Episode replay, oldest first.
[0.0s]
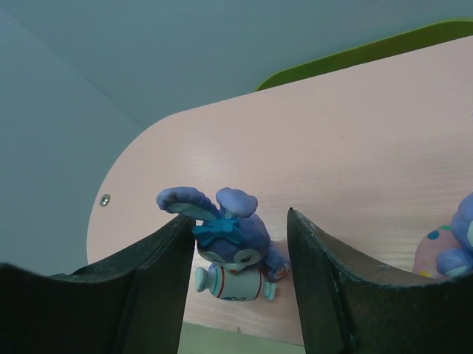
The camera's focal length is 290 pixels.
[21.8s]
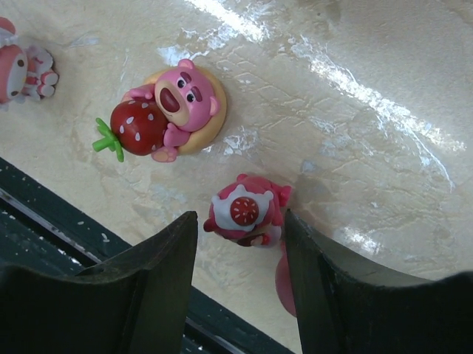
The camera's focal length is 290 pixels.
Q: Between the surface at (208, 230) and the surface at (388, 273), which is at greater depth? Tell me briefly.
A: Farther: the surface at (208, 230)
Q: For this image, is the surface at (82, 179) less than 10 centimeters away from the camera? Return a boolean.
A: false
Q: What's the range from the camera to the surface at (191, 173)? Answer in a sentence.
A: I'd estimate 20 centimeters.
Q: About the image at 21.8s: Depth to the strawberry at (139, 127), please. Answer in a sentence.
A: That's 15 centimeters.
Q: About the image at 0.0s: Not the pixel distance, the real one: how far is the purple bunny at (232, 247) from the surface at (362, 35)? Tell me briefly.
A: About 48 centimeters apart.
